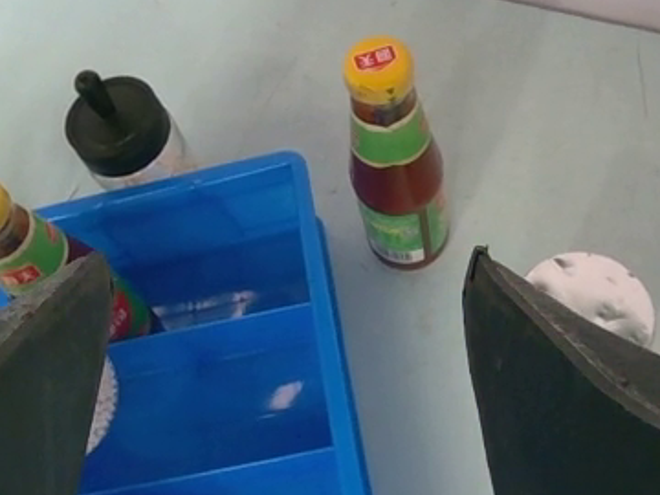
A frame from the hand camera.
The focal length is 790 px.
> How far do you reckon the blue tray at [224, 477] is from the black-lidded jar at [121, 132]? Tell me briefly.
Roughly 0.209 m.
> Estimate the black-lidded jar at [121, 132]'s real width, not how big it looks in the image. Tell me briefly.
Something like 0.060 m.
